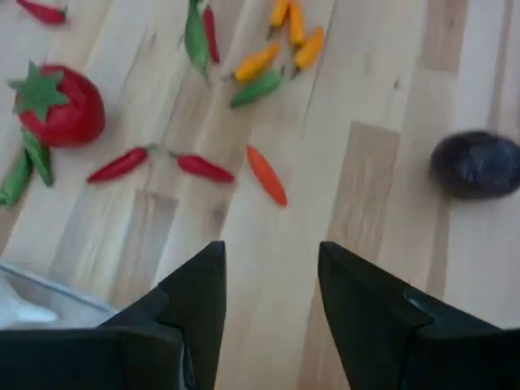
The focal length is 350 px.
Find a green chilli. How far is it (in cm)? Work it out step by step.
Pixel: (267, 82)
Edges: (232, 107), (284, 70)
Size in the image = √((284 - 232)² + (107 - 70)²) = 64 px
Physical size ≈ 6.3 cm
Depth = focal length × physical size / size in the image = 350 × 6.3 / 64 = 34.5 cm
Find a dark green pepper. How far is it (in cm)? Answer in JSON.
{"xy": [38, 151], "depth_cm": 30.5}
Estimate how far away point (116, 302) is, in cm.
28.7
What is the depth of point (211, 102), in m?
0.330
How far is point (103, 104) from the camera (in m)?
0.329
